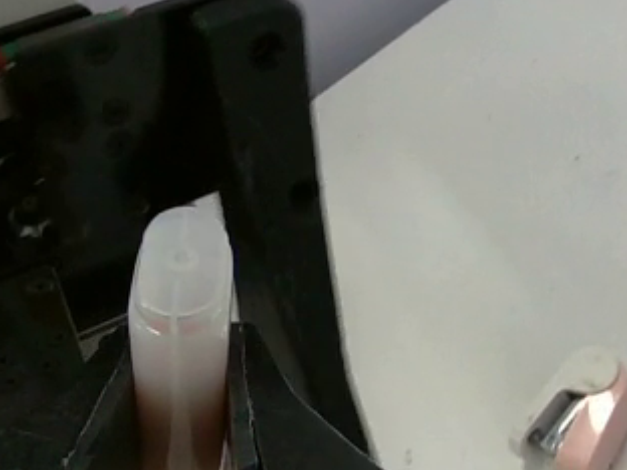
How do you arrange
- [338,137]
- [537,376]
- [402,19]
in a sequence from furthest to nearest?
[402,19] > [338,137] > [537,376]

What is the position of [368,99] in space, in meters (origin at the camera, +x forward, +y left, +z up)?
(0.697, -0.046, 0.118)

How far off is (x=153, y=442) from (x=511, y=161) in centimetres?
47.4

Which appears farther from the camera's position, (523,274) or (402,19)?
(402,19)

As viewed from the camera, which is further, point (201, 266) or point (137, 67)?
point (137, 67)

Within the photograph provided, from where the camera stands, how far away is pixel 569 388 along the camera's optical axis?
0.40 meters

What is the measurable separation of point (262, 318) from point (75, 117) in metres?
0.06

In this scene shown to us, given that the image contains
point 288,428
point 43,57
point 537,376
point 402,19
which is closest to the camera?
point 288,428

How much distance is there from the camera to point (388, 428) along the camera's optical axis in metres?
0.47

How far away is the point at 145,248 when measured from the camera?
0.11m

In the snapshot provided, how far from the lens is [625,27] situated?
0.58 metres

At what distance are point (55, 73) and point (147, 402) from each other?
77mm

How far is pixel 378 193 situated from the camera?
609 mm

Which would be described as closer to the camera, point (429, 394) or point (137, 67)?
point (137, 67)

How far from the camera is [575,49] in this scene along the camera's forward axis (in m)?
0.59

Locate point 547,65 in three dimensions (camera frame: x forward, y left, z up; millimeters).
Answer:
(598, -169, 124)

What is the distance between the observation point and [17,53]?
149 mm

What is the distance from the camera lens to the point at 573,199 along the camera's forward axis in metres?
0.50

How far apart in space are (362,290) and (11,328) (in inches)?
15.27

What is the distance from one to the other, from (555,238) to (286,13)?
368mm

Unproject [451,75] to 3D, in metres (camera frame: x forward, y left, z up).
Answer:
(0.653, -0.109, 0.129)

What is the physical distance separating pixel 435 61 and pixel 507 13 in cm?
6.8

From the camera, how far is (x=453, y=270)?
1.704 ft
